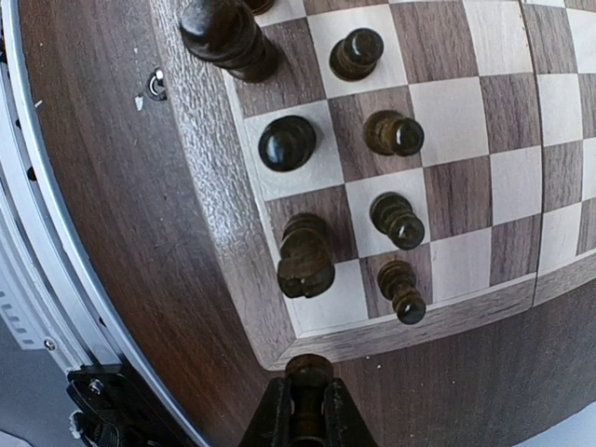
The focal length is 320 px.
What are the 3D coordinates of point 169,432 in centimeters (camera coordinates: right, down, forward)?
(-10.3, 16.4, 19.3)

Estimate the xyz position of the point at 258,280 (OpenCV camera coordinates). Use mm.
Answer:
(-18, 24, 125)

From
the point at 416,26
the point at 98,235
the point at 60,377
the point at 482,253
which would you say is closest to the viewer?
the point at 416,26

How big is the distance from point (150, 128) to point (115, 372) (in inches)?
6.43

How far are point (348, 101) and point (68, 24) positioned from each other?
0.148m

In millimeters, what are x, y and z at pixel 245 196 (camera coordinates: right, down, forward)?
(-21, -9, 114)

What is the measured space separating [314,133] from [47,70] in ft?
0.487

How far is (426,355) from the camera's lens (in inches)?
6.78

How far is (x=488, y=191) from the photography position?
4.40 inches

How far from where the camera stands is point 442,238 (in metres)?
0.119

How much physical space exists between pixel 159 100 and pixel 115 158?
0.037 metres

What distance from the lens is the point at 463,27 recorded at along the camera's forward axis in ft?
0.299

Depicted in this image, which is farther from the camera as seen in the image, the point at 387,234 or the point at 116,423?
the point at 116,423

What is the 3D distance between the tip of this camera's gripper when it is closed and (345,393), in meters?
0.018

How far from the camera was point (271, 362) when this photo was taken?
0.141 meters

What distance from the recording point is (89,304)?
163 mm

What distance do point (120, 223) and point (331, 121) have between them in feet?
0.380

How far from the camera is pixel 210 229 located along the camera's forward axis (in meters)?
0.118

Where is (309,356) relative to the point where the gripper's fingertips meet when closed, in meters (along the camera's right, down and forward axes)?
(0.000, -0.013, 0.000)

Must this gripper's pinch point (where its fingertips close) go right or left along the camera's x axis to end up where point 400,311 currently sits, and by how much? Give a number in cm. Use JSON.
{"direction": "right", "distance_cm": 3.2}

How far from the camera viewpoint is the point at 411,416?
194 millimetres

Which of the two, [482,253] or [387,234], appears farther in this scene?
[482,253]

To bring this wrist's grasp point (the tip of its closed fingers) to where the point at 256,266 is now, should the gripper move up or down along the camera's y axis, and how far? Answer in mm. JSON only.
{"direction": "up", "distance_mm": 36}

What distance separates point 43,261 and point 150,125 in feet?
0.387

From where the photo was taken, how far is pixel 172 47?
0.313 ft

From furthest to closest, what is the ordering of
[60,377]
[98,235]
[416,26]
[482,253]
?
1. [60,377]
2. [98,235]
3. [482,253]
4. [416,26]

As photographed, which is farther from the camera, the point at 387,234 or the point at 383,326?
the point at 383,326
